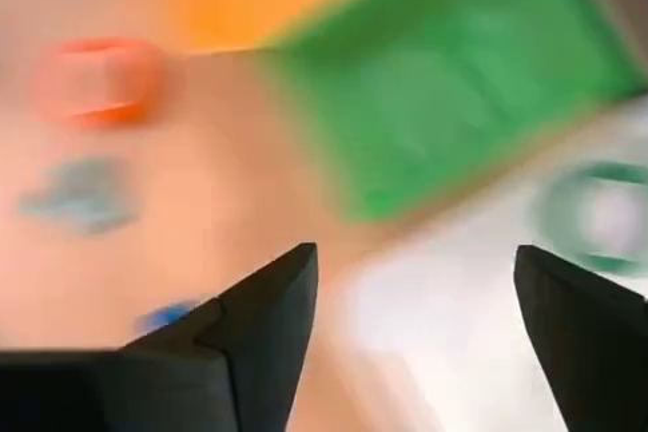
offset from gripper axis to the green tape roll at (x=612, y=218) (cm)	12.5 right / 4.8 down
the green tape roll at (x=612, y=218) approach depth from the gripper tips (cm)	13.4
